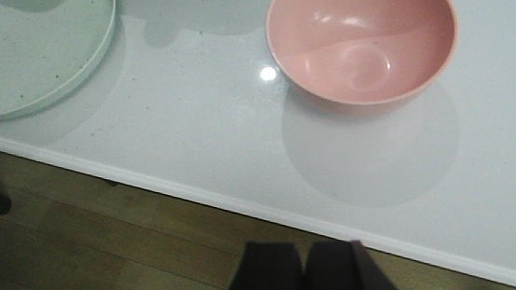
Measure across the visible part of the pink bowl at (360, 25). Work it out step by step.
Physical span ≈ 13.2 cm
Edges: (266, 28), (455, 28)
Apparent span = 455 − 266 = 189 px
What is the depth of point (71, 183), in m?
1.196
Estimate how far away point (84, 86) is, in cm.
38.0
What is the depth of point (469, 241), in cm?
31.6
